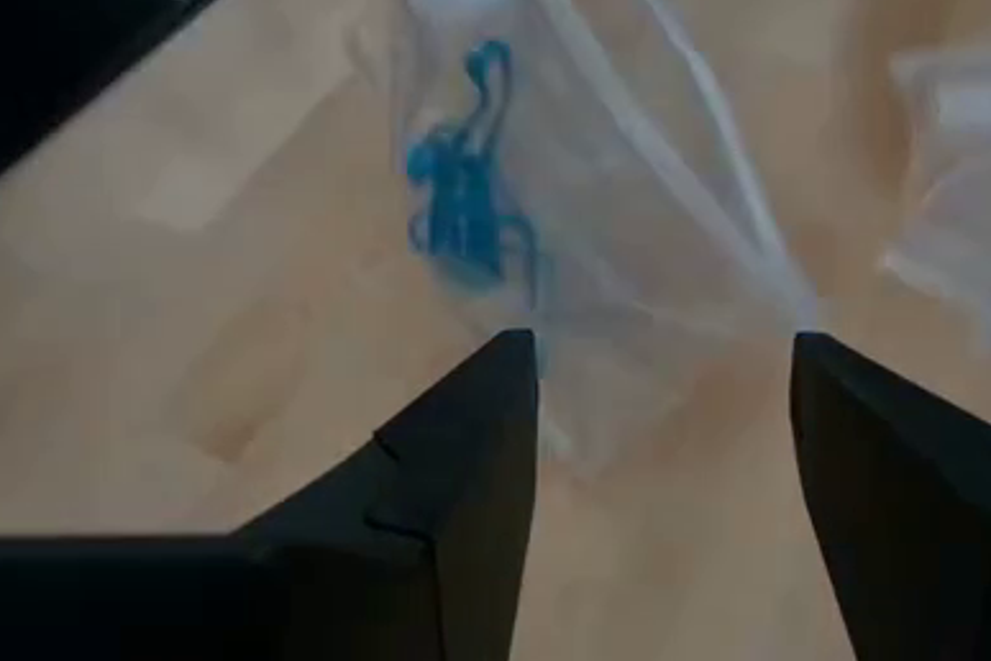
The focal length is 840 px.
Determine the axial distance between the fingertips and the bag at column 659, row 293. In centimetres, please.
That'd be 16.9 cm.

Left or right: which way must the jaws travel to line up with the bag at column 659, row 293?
Right, judging by the image.

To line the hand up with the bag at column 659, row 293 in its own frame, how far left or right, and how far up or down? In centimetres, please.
Move the gripper 1.7 cm to the right and 6.7 cm down.

